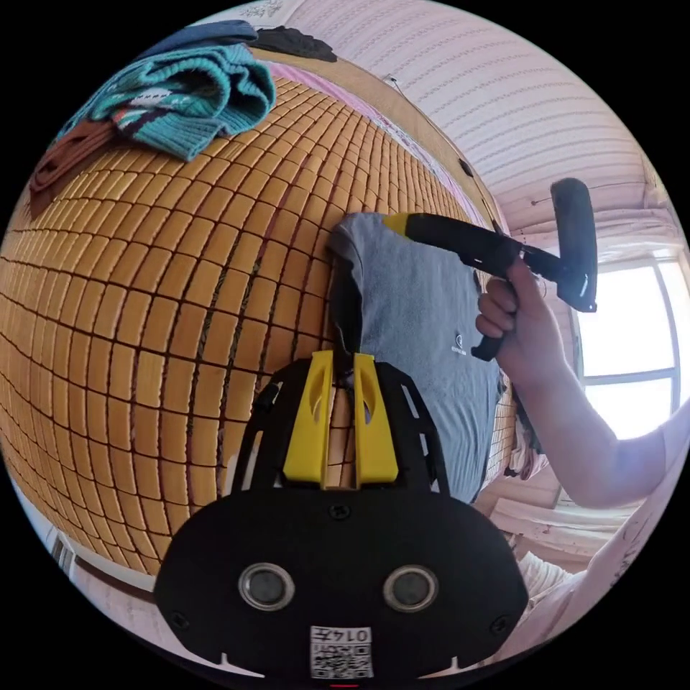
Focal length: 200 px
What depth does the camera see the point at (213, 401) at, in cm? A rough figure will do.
13 cm

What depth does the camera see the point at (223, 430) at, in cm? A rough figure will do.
13 cm

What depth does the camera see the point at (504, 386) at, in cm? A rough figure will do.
50 cm

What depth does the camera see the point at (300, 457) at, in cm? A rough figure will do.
6 cm

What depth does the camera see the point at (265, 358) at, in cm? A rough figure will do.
16 cm

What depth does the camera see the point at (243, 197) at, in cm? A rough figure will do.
15 cm

